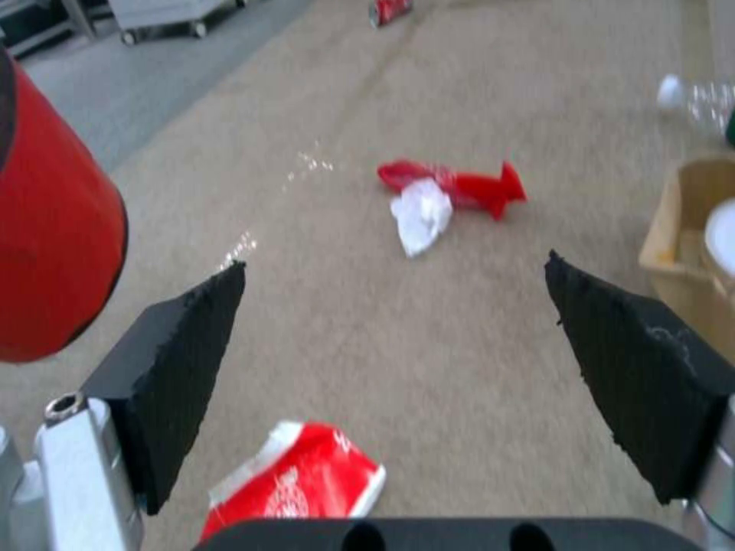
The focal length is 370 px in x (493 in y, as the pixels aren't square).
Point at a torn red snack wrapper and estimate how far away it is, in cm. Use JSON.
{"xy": [307, 473], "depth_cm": 33.3}
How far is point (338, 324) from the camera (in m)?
0.46
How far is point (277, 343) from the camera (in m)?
0.47
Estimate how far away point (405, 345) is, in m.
0.42
